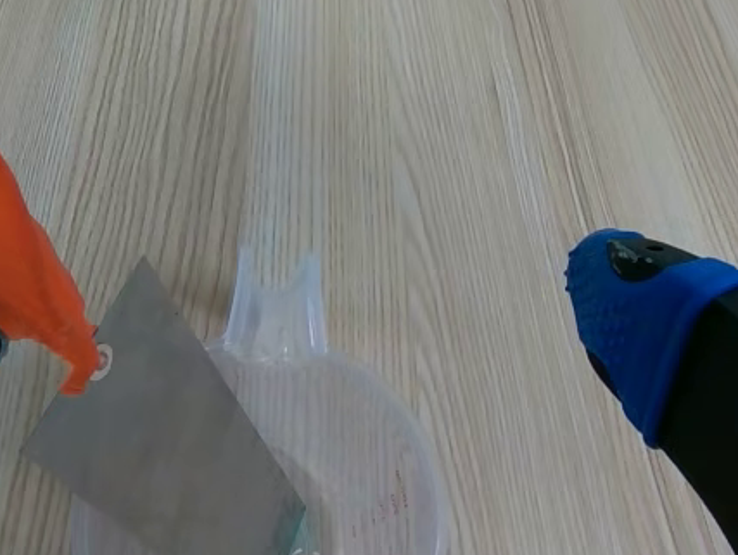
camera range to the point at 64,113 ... 12.5 inches
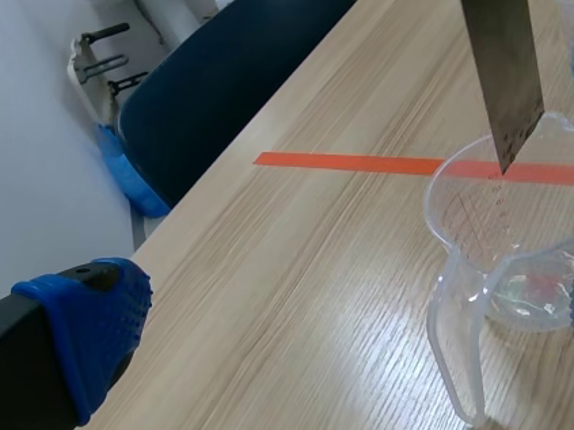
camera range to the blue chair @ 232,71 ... 29.4 inches
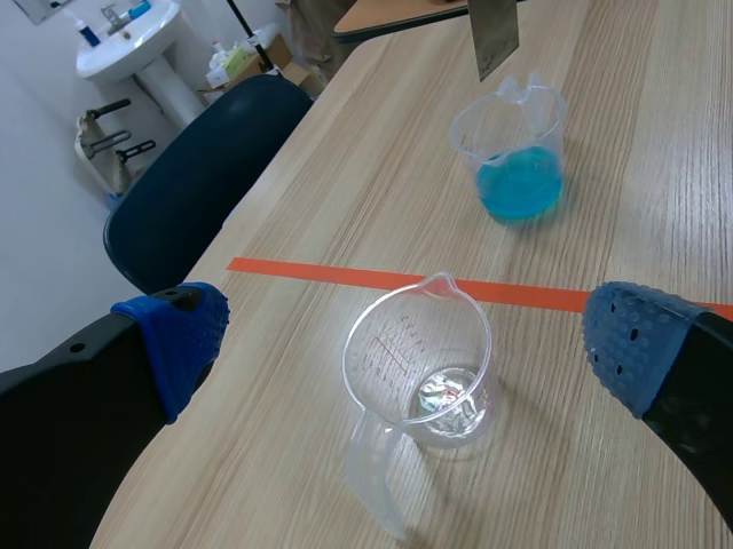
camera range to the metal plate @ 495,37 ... 12.2 inches
